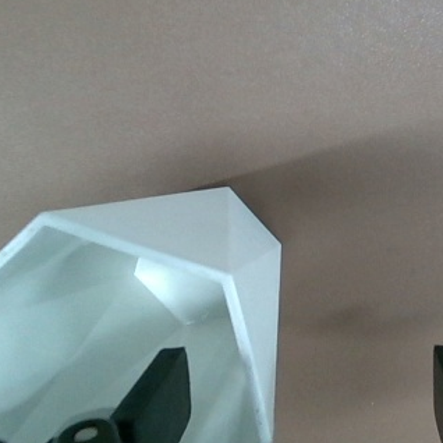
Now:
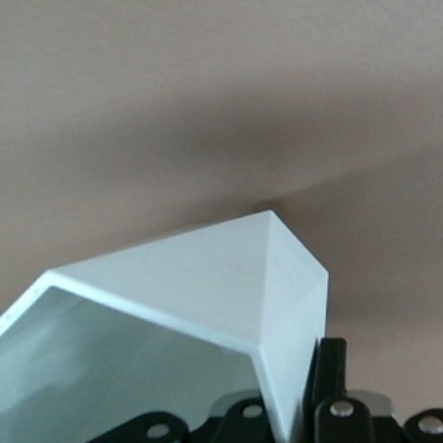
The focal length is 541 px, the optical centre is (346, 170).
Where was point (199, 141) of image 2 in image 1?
[113, 146]
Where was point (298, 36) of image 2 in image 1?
[207, 32]
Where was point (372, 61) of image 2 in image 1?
[284, 53]
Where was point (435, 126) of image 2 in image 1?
[353, 115]
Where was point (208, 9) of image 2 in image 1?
[114, 10]
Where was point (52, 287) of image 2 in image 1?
moved
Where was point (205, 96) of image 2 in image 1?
[116, 100]
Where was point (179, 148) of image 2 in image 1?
[92, 155]
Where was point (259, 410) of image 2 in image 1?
on the gripper
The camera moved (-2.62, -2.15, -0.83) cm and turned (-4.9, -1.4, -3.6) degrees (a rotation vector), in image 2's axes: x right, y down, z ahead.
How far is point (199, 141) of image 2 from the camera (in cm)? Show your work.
In image 1: (113, 146)
Lens distortion: small
Without the rotation = (113, 146) rotated by (4.9, 1.4, 3.6) degrees = (130, 86)
Parallax in x = 130 - 199 = -69 px
Pixels from centre = 130 - 346 = -216 px
Depth = (focal length · move right - pixels from centre · move ahead) / parallax = (541 · (-2.62) - (-216) · (-0.83)) / (-69) = (-1417.42 - 179.28) / (-69) = -1596.7 / (-69) = 23.1 cm
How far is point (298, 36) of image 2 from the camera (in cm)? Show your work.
In image 1: (207, 32)
Lens distortion: small
Without the rotation = (207, 32) rotated by (4.9, 1.4, 3.6) degrees = (228, -26)
Parallax in x = 228 - 298 = -70 px
Pixels from centre = 228 - 346 = -118 px
Depth = (focal length · move right - pixels from centre · move ahead) / parallax = (541 · (-2.62) - (-118) · (-0.83)) / (-70) = (-1417.42 - 97.94) / (-70) = -1515.36 / (-70) = 21.6 cm
